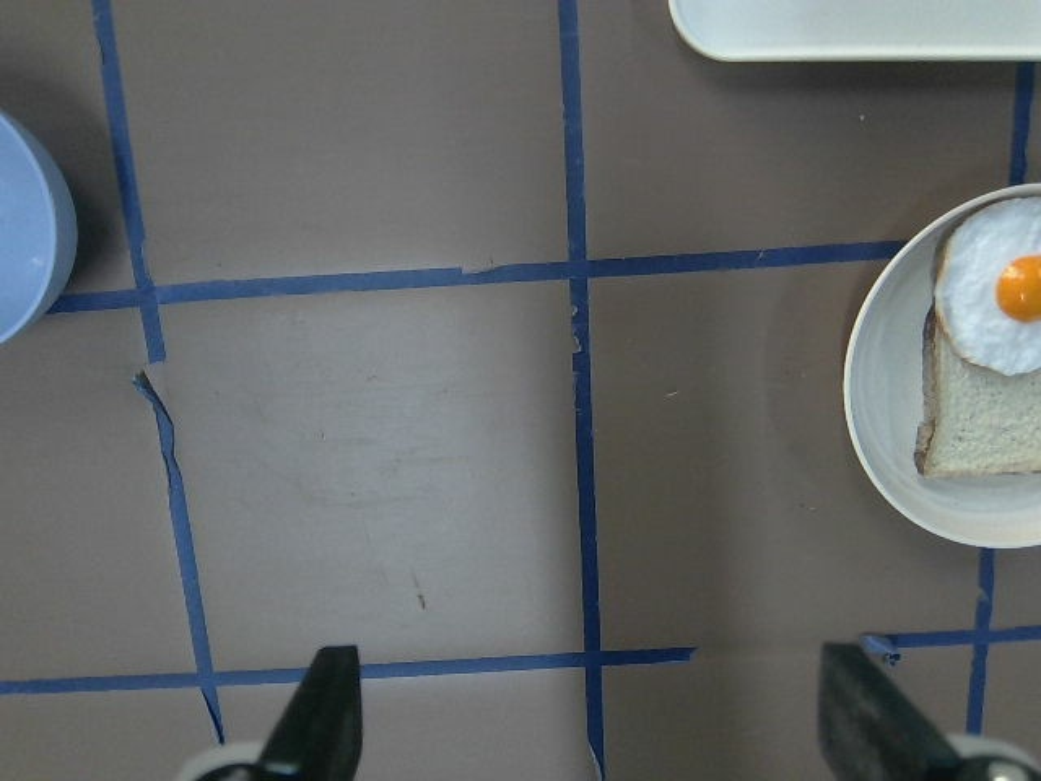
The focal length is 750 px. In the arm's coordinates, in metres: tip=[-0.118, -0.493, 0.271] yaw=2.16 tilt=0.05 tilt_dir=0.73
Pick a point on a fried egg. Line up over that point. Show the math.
Fried egg: pixel (988, 280)
Spot straight below the gripper: (546, 414)
Error right in the picture ≈ 0.230 m
Error up in the picture ≈ 0.072 m
Picture right, in the arm's axes = (cos(yaw), sin(yaw)) = (cos(2.16), sin(2.16)) = (-0.556, 0.831)
Picture up, in the arm's axes = (-sin(yaw), cos(yaw)) = (-0.831, -0.556)
Move = error right × picture right + error up × picture up = 0.230 × (-0.556, 0.831) + 0.072 × (-0.831, -0.556) = (-0.188, 0.151) m
New position = tip + move = (-0.118, -0.493) + (-0.188, 0.151) = (-0.306, -0.342) m
Length of the move = √((-0.188)² + 0.151²) = 0.241 m
Lined up already (within 0.02 m)? 0.241 ≥ 0.02, so no
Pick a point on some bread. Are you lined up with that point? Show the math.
Bread: pixel (981, 422)
Spot straight below the gripper: (546, 414)
Error right in the picture ≈ 0.240 m
Error up in the picture ≈ -0.006 m
Picture right, in the arm's axes = (cos(yaw), sin(yaw)) = (cos(2.16), sin(2.16)) = (-0.556, 0.831)
Picture up, in the arm's axes = (-sin(yaw), cos(yaw)) = (-0.831, -0.556)
Move = error right × picture right + error up × picture up = 0.240 × (-0.556, 0.831) + (-0.006) × (-0.831, -0.556) = (-0.128, 0.203) m
New position = tip + move = (-0.118, -0.493) + (-0.128, 0.203) = (-0.246, -0.290) m
Length of the move = √((-0.128)² + 0.203²) = 0.240 m
Lined up (within 0.02 m)? 0.240 ≥ 0.02, so no
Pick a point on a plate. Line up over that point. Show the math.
Plate: pixel (973, 511)
Spot straight below the gripper: (546, 414)
Error right in the picture ≈ 0.246 m
Error up in the picture ≈ -0.061 m
Picture right, in the arm's axes = (cos(yaw), sin(yaw)) = (cos(2.16), sin(2.16)) = (-0.556, 0.831)
Picture up, in the arm's axes = (-sin(yaw), cos(yaw)) = (-0.831, -0.556)
Move = error right × picture right + error up × picture up = 0.246 × (-0.556, 0.831) + (-0.061) × (-0.831, -0.556) = (-0.086, 0.238) m
New position = tip + move = (-0.118, -0.493) + (-0.086, 0.238) = (-0.204, -0.255) m
Length of the move = √((-0.086)² + 0.238²) = 0.253 m
Lined up already (within 0.02 m)? 0.253 ≥ 0.02, so no
